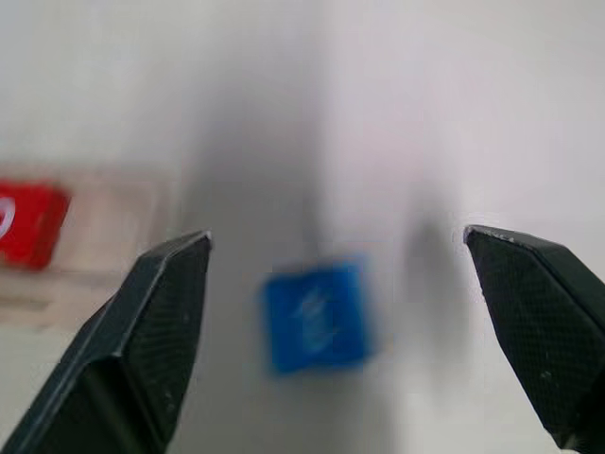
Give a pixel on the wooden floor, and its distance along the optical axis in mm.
can't see any wooden floor
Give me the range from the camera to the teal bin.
not in this picture
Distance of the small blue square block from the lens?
119 mm
